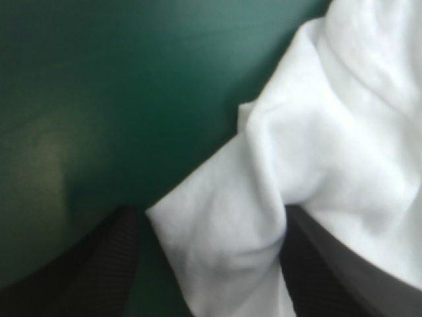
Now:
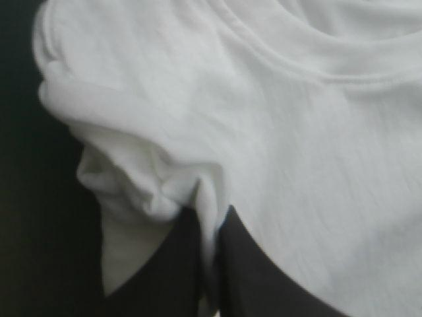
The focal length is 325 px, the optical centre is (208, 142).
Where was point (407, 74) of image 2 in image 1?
out of view
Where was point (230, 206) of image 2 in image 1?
moved
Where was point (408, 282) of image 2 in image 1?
out of view
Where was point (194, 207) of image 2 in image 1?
moved
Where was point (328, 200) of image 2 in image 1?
out of view
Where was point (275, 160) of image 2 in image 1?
out of view
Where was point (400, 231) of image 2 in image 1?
out of view
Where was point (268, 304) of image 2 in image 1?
on the gripper
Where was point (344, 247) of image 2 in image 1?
out of view
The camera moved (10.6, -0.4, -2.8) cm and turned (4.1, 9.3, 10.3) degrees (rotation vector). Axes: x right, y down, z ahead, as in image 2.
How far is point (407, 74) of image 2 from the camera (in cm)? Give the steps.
Same point in image 1: out of view, so can't triangulate
Depth by eye ≈ 17.3 cm
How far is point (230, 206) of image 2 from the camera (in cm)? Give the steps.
Same point in image 1: it moved, so can't triangulate
Depth by eye ≈ 11.6 cm
